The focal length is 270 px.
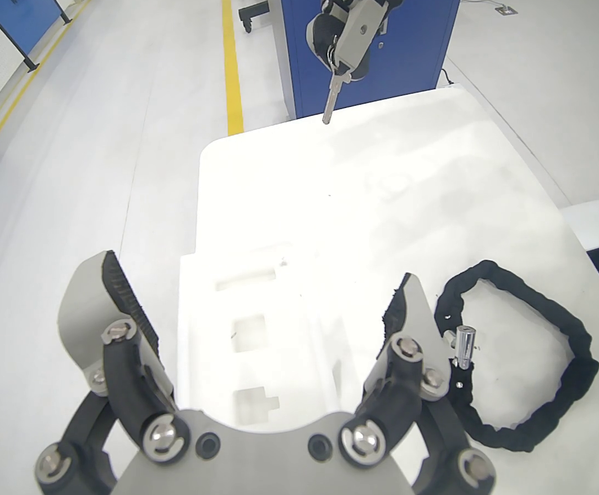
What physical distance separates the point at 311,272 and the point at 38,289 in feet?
5.286

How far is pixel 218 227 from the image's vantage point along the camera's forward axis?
48.6 cm

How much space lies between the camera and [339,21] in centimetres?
22.0

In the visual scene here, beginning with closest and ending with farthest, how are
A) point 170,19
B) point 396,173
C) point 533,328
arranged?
point 533,328 < point 396,173 < point 170,19

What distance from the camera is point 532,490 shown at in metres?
0.270

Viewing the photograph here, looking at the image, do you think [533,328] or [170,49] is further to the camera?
[170,49]

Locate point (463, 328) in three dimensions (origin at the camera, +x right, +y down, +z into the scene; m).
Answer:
(0.186, 0.092, 0.312)

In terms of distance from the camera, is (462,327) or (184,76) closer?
(462,327)

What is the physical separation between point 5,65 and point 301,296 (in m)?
4.353

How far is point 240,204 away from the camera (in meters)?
0.510

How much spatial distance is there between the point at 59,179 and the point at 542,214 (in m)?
2.380

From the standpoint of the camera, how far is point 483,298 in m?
0.382

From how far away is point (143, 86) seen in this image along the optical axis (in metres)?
2.004

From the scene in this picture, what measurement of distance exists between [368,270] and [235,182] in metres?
0.315

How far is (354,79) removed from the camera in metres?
0.236

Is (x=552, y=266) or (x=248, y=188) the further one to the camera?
(x=248, y=188)

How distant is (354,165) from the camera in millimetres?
527

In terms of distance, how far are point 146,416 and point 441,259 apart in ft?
1.428

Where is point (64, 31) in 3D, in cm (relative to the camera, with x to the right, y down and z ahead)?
(-332.6, -313.3, 321.5)

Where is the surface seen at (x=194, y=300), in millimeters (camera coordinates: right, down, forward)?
(-158, 79, 378)

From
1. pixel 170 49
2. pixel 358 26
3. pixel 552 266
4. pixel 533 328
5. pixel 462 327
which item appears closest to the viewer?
pixel 358 26

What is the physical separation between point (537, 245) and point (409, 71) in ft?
3.362

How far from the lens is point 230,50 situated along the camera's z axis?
207.9 centimetres
